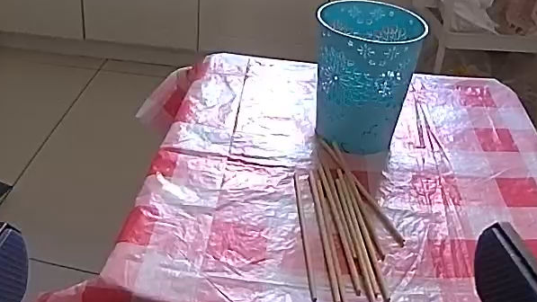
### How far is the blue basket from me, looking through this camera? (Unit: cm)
63 centimetres

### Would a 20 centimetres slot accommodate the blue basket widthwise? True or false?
true

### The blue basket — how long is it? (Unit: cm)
19 centimetres

